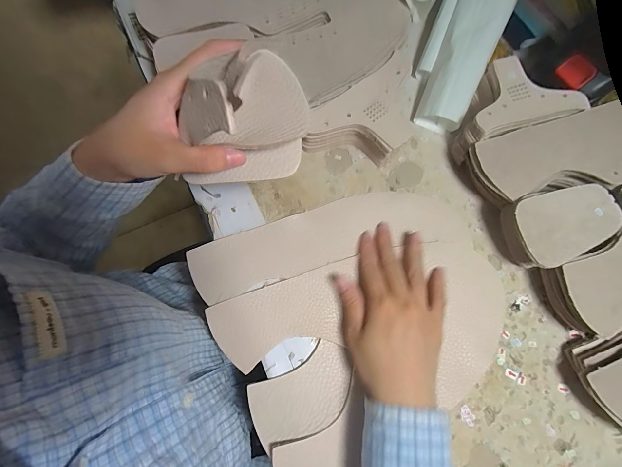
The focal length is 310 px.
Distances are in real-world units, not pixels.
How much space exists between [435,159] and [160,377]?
337 millimetres

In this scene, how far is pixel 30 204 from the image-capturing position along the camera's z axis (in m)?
0.251

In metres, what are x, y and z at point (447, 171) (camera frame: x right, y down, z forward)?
(0.154, -0.070, 0.347)

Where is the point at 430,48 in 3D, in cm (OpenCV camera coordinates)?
(13.8, -21.3, 35.6)

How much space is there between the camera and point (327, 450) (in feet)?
0.884

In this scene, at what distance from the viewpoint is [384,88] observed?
31.5 cm

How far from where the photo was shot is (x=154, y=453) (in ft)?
0.633

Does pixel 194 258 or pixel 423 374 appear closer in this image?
pixel 423 374

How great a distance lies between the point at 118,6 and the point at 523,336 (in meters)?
0.611

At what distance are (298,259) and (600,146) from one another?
31.3 centimetres

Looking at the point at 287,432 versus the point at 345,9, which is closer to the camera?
the point at 287,432

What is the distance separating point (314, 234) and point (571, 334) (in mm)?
274

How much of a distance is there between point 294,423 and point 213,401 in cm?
7.7

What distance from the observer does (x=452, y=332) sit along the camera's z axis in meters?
0.302

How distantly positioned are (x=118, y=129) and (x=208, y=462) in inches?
9.43

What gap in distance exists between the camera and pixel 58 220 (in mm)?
254

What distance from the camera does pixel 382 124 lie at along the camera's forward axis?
1.007ft

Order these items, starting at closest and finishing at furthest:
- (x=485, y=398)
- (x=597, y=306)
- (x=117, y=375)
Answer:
(x=117, y=375) → (x=597, y=306) → (x=485, y=398)

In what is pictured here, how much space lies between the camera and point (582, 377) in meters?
0.270

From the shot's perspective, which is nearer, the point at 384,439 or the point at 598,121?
the point at 384,439

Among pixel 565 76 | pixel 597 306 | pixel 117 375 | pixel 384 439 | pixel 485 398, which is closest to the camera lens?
pixel 117 375

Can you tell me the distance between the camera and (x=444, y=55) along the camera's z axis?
0.344m

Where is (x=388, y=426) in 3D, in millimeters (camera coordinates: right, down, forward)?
(57, 141, 226)
